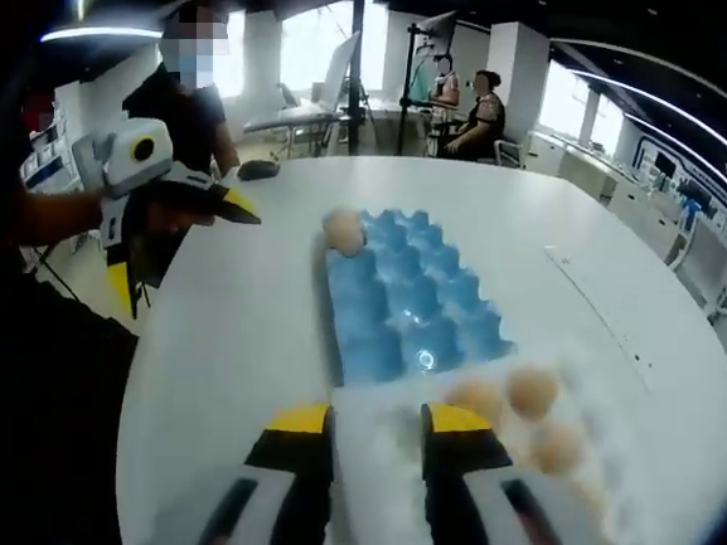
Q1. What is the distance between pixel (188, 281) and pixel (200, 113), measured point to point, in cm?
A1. ~63.7 cm

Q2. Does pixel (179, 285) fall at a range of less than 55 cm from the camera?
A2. yes

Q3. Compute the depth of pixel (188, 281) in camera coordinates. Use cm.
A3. ~27.9 cm

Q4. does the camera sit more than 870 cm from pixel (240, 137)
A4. no

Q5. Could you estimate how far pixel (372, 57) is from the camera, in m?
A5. ~3.260 m

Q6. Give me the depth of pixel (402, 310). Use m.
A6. ~0.221 m

